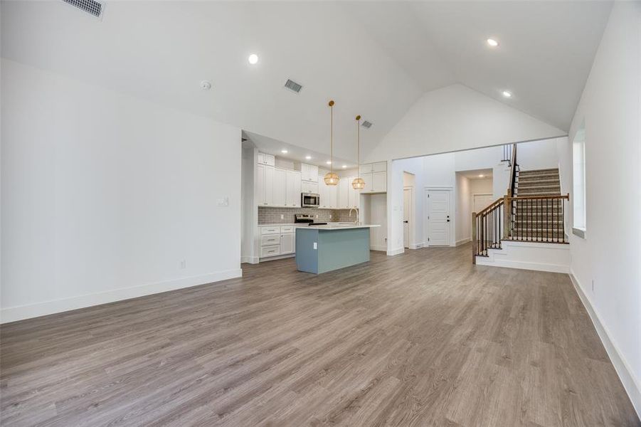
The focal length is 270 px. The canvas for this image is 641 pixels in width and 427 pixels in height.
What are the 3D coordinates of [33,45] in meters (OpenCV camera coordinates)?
(-3.17, -1.85, 2.94)

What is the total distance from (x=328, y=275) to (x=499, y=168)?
797 centimetres

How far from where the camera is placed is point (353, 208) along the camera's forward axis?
8.86 meters

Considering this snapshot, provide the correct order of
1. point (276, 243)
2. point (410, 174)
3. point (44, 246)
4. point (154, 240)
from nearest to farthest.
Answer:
point (44, 246) < point (154, 240) < point (276, 243) < point (410, 174)

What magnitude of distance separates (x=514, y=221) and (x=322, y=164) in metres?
5.58

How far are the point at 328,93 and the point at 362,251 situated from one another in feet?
12.1

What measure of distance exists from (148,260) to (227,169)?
200 centimetres

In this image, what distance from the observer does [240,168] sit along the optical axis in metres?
5.18

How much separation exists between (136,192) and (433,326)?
4.31m

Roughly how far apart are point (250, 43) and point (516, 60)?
3734 millimetres

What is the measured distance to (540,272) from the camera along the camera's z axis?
5.52m

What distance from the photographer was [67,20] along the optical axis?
287 cm

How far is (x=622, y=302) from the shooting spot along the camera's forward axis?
6.64 feet

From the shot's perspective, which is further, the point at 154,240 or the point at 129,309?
the point at 154,240

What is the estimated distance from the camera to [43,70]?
316cm

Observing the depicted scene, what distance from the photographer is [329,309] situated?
337 centimetres

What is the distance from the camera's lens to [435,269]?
5.81 m

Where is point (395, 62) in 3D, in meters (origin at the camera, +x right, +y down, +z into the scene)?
(1.63, -3.24, 5.73)

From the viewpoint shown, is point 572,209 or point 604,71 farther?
point 572,209

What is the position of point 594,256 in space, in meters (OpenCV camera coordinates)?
(3.08, 0.48, 2.99)

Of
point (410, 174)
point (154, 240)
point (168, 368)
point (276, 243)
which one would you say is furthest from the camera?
point (410, 174)

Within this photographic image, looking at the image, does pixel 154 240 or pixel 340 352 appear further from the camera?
pixel 154 240

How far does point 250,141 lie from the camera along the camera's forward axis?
616cm
